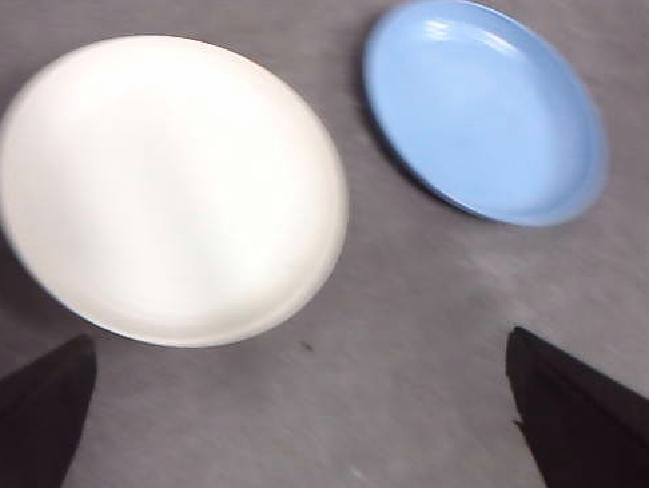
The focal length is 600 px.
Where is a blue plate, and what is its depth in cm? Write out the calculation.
Position in the image: (478, 104)
Edges: (386, 14), (583, 210)
Size in pixels = √((583 - 386)² + (210 - 14)²) = 278 px
Physical size ≈ 21.2 cm
Distance from the camera = focal length × physical size / size in pixels = 600 × 21.2 / 278 = 45.8 cm
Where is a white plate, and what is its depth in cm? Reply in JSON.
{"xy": [170, 189], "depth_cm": 38.2}
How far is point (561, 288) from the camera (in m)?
0.45
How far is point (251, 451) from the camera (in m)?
0.33
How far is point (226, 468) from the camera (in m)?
0.32
